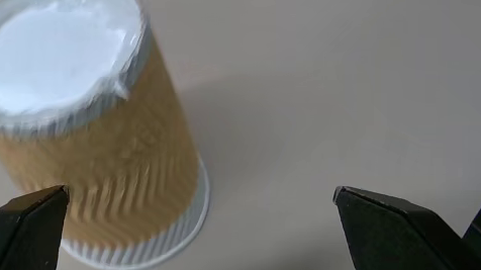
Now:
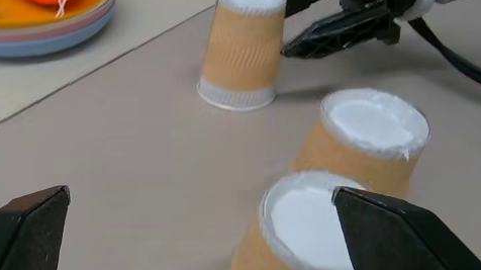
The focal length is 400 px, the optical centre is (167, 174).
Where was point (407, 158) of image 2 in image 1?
moved
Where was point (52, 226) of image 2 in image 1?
on the gripper
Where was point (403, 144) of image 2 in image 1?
moved
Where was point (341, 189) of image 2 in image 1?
on the gripper
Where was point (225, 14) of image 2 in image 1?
out of view
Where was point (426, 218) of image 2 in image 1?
on the gripper
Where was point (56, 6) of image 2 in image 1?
out of view
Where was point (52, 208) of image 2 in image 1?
on the gripper
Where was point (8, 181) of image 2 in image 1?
out of view
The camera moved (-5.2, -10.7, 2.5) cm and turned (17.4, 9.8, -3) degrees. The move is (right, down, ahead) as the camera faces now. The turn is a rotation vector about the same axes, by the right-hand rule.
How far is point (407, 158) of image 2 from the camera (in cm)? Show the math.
In image 1: it moved, so can't triangulate
Depth by eye ~ 18.9 cm
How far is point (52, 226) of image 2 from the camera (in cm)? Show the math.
In image 1: it moves with the camera, so can't triangulate
Depth by eye ~ 8.9 cm
